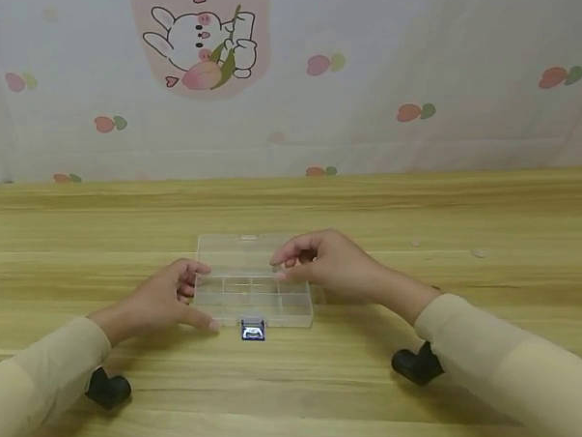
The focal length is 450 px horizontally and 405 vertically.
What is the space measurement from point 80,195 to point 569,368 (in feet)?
2.074

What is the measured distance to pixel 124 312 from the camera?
447 millimetres

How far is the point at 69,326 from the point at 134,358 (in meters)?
0.115

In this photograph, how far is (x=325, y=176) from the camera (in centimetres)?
77.5

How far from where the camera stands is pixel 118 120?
63.8 cm

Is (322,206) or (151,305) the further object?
(322,206)

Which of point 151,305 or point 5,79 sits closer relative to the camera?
point 151,305

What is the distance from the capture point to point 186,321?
490 mm

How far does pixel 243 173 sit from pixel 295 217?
13.1 centimetres

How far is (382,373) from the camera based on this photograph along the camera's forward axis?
52.3 cm

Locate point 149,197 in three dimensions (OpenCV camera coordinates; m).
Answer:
(-0.225, -0.036, 0.703)

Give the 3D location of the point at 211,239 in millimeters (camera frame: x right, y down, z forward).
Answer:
(-107, 33, 619)

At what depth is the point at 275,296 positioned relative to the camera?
0.566m

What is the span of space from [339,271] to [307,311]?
0.098 metres

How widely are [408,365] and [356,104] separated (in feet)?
1.261

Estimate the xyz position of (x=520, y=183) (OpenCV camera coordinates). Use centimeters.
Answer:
(33.0, -6.3, 78.0)

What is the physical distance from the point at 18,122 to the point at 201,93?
0.293m

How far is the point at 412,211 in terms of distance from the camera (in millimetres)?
720

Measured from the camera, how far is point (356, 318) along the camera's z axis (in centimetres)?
56.2

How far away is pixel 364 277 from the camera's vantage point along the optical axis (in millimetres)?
480
